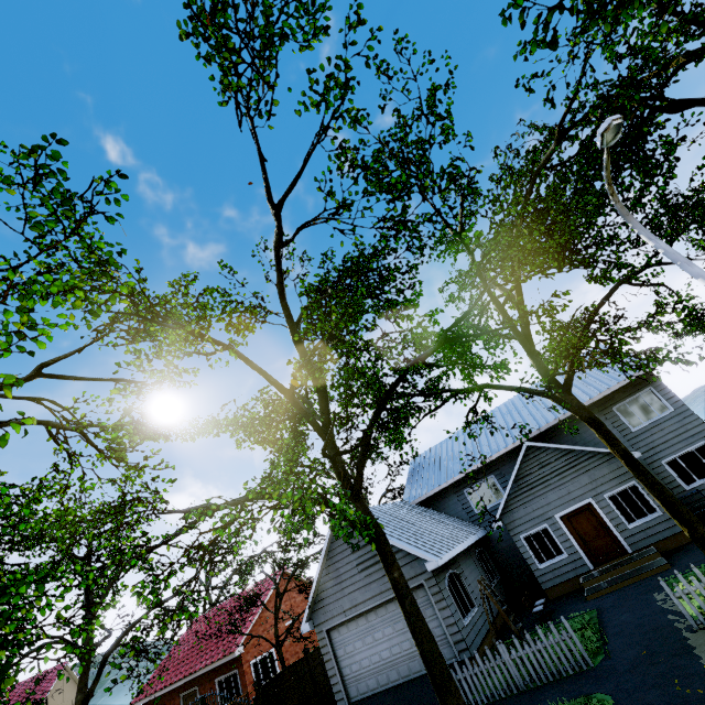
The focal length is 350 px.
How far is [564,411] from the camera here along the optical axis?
741 inches

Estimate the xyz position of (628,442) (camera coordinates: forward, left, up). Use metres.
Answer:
(17.42, -13.64, -4.44)

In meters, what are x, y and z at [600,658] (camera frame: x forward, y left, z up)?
(9.02, -6.35, -7.82)

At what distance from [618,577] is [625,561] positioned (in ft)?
3.45

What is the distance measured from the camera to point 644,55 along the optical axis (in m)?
7.42

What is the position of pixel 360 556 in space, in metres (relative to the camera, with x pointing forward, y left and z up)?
(14.75, -0.35, -8.55)

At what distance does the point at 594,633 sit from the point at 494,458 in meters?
9.74

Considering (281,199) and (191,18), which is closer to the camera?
(191,18)

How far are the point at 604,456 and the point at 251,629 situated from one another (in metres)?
22.5

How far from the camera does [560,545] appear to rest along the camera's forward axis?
50.4 ft

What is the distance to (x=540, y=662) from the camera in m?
10.4

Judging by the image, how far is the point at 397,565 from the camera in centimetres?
964

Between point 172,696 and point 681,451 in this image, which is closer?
point 681,451

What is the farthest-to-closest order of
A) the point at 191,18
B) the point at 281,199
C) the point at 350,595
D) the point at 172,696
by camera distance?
1. the point at 172,696
2. the point at 350,595
3. the point at 281,199
4. the point at 191,18

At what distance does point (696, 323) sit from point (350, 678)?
64.4ft

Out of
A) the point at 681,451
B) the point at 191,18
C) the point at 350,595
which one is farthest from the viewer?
the point at 681,451

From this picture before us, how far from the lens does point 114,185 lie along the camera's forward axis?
497cm

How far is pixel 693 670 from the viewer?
706 centimetres

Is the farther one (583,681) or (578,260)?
(578,260)

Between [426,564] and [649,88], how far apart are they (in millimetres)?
15740

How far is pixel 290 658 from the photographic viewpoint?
2289cm

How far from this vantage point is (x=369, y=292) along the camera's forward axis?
12219mm

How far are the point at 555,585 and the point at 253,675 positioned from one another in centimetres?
1776
